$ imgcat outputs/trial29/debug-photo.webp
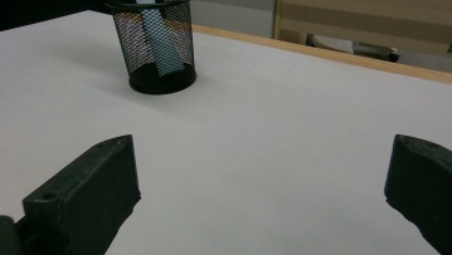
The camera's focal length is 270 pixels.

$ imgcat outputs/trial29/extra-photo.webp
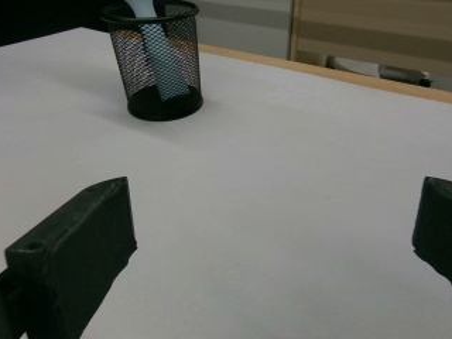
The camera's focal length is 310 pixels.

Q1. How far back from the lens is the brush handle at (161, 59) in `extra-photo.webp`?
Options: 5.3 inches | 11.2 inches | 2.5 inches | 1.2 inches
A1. 11.2 inches

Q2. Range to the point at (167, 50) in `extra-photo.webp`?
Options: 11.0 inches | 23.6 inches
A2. 11.0 inches

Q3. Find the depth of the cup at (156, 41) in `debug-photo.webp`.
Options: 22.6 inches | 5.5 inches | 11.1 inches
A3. 11.1 inches

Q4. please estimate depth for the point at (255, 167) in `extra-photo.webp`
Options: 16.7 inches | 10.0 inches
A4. 10.0 inches

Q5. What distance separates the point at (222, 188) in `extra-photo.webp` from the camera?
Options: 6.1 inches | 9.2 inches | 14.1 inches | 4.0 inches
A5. 9.2 inches

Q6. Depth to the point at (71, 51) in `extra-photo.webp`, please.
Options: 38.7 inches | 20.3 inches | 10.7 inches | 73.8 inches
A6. 20.3 inches

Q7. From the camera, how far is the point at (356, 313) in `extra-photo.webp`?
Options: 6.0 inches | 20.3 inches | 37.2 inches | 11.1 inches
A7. 6.0 inches

